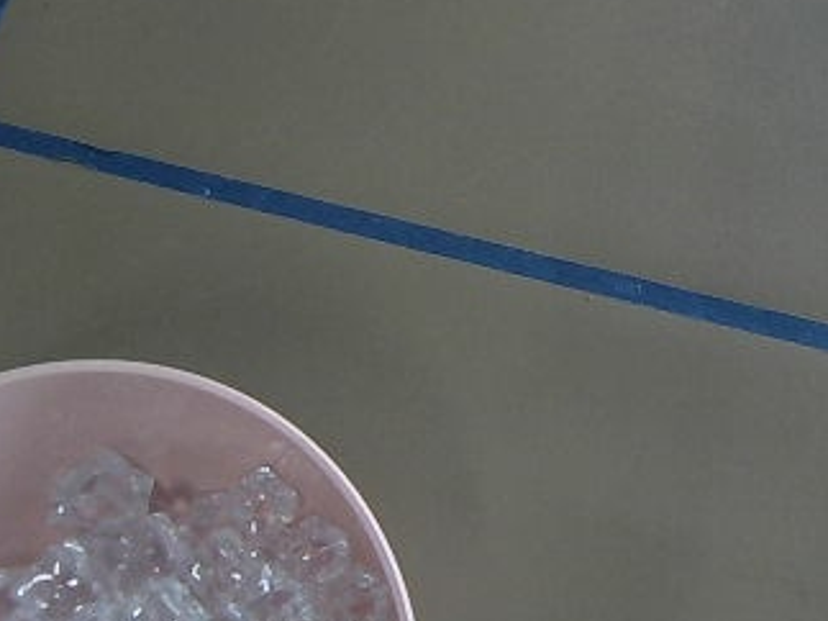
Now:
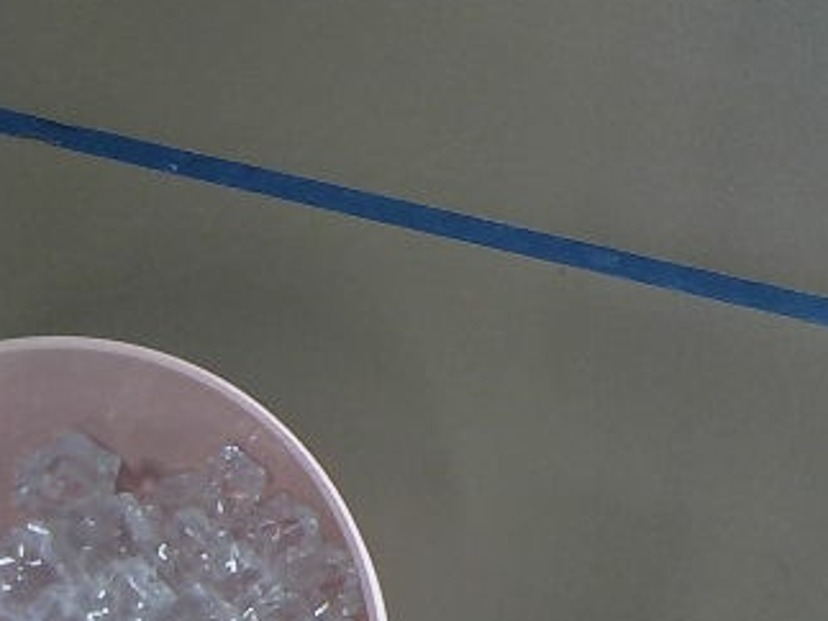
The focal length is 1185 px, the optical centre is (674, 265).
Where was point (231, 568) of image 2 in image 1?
[264, 588]
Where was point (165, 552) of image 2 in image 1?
[198, 572]
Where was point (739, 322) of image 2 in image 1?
[760, 351]
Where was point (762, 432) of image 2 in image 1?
[782, 460]
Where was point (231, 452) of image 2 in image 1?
[264, 474]
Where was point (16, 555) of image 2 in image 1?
[53, 573]
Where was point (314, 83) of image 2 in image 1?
[345, 111]
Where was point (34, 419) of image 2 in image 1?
[73, 440]
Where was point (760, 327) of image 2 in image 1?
[780, 356]
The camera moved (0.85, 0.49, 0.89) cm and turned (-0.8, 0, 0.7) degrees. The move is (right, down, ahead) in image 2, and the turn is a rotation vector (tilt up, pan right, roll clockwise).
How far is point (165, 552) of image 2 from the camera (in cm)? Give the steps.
Match in image 1: (198, 572)
Lens distortion: small
Without the rotation = (198, 572) rotated by (0.8, 0, -0.7) degrees = (203, 560)
Shift in x = 203 - 165 = 38 px
Pixels from centre = 203 - 674 = -471 px
Depth = (focal length * move right - pixels from centre * move ahead) / shift = (1185 * 0.85 - (-471) * 0.89) / 38 = (1007.25 - (-419.19)) / 38 = 1426.44 / 38 = 37.5 cm
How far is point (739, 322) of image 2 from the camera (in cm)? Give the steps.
Match in image 1: (760, 351)
Lens distortion: small
Without the rotation = (760, 351) rotated by (0.8, 0, -0.7) degrees = (761, 333)
Shift in x = 761 - 739 = 22 px
Pixels from centre = 761 - 674 = 87 px
Depth = (focal length * move right - pixels from centre * move ahead) / shift = (1185 * 0.85 - 87 * 0.89) / 22 = (1007.25 - 77.43) / 22 = 929.82 / 22 = 42.3 cm
